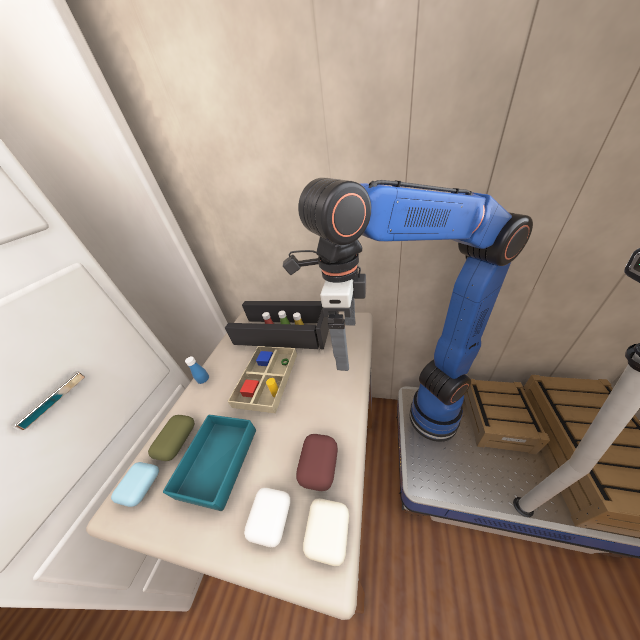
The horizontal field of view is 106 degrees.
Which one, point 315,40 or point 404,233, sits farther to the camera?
point 315,40

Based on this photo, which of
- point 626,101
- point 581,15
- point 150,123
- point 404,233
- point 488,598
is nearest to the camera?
point 404,233

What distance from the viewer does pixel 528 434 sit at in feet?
3.102

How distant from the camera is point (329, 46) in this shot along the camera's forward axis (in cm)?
63.2

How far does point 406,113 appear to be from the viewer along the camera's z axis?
0.684 meters

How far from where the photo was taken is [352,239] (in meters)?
0.353

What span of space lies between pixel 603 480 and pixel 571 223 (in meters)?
0.826

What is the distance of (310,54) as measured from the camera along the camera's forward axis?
648 millimetres

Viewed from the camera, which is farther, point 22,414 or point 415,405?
point 415,405

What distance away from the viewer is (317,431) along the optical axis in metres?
0.614

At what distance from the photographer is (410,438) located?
111.7 centimetres

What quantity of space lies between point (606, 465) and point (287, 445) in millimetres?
1056

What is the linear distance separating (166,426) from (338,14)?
1139mm

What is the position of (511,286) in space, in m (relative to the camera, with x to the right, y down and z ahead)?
(0.753, -0.132, 0.940)

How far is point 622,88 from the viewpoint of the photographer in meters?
0.578

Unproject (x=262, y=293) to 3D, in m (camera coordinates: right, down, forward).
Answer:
(-0.294, -0.135, 1.223)

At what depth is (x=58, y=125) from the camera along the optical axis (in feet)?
2.447

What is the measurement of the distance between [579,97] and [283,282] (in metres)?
1.064

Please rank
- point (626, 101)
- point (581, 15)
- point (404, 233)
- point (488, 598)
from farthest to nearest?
point (488, 598), point (626, 101), point (581, 15), point (404, 233)

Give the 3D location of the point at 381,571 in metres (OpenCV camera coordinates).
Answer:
(0.254, 1.039, 0.989)

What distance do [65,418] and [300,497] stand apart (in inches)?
23.04

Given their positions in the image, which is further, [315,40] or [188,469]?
[315,40]

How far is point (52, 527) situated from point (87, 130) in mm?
1087
